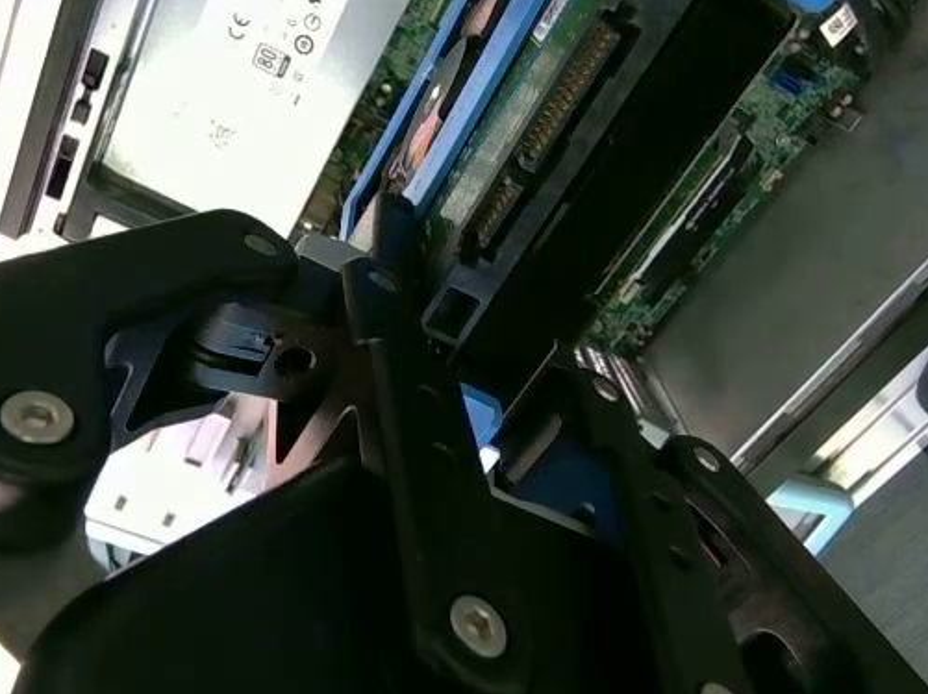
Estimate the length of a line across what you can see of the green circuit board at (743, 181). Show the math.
Physical span ≈ 21.1 cm
Edge pixels: (615, 351), (837, 57)
Span in pixels = √((837 − 615)² + (351 − 57)²) = 368 px
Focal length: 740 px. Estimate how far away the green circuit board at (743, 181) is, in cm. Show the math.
Depth = focal length × physical span / span in pixels = 740 × 21.1 / 368 = 42.4 cm
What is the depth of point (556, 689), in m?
0.070
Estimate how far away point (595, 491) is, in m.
0.104
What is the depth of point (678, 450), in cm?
11.7
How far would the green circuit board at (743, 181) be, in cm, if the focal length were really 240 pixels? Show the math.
Depth = focal length × physical span / span in pixels = 240 × 21.1 / 368 = 13.8 cm
